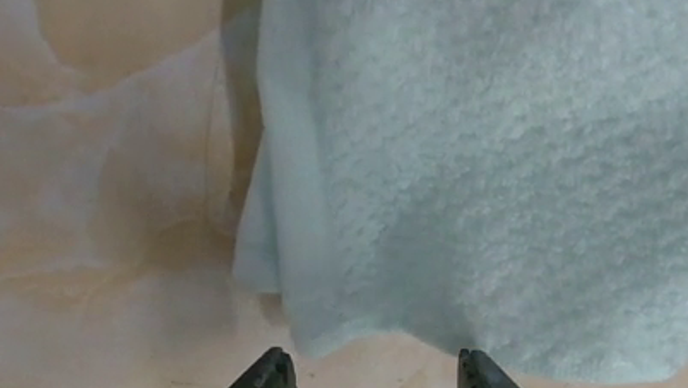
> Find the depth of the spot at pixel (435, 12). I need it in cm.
Roughly 12.6 cm
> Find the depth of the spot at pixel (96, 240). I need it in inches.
Roughly 5.5 in
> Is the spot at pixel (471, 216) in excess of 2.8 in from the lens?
Yes
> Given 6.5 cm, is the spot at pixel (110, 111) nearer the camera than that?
No
